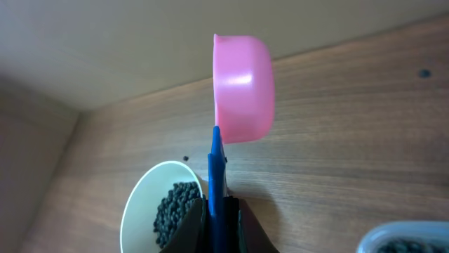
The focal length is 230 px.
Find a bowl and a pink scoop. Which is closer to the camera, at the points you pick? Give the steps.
Bowl: pixel (170, 172), depth ≈ 38.1 cm
Pink scoop: pixel (243, 81), depth ≈ 12.7 cm
Compare the depths: 12.7 < 38.1
Answer: pink scoop
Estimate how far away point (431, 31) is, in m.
0.320
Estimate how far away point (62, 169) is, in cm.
83.4
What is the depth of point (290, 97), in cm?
40.6
